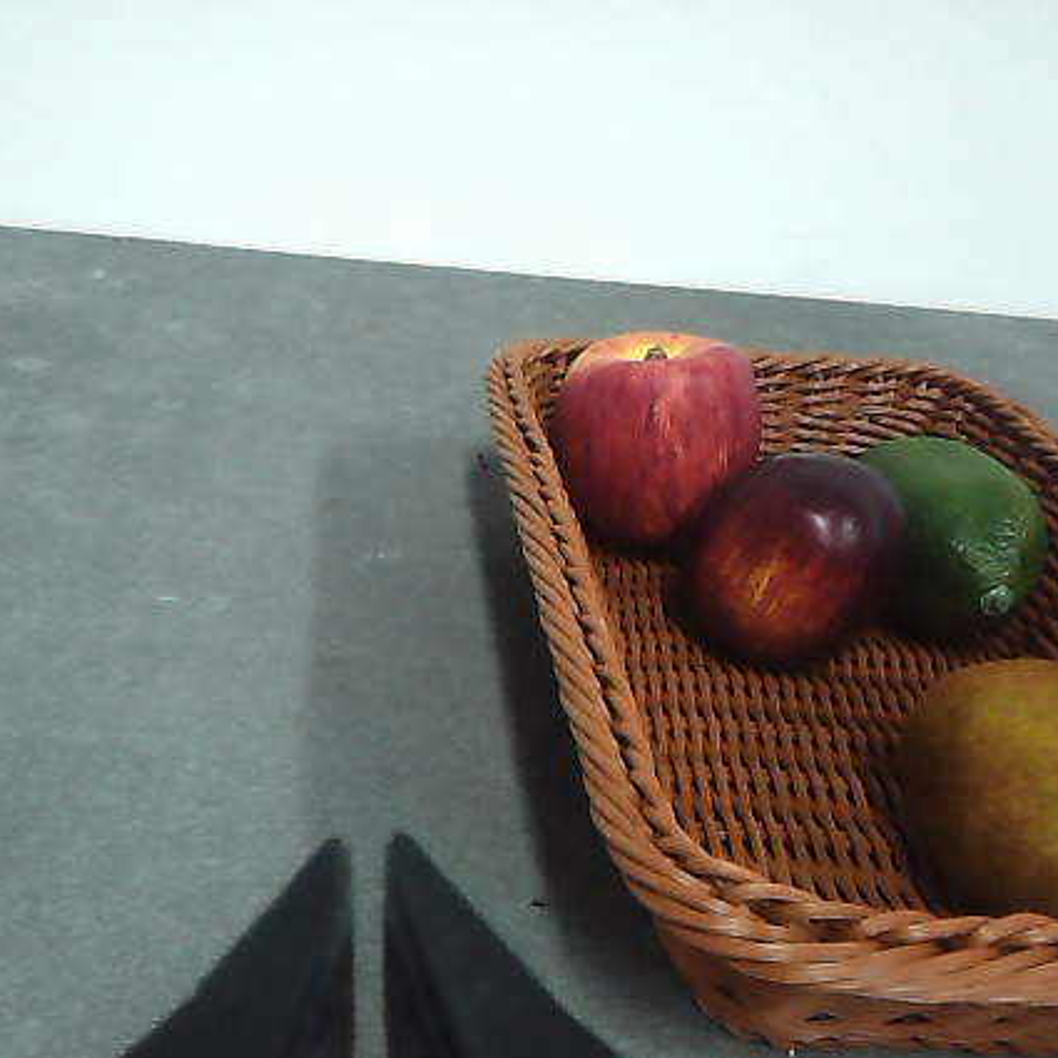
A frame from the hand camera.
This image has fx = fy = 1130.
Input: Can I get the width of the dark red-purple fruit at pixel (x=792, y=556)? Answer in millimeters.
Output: 56
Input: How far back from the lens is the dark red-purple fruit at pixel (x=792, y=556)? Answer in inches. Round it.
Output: 13
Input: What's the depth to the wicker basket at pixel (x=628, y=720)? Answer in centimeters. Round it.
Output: 23
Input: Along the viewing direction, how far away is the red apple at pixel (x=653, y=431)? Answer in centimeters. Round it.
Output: 36
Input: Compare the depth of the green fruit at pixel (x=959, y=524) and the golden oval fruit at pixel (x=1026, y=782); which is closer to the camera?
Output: golden oval fruit
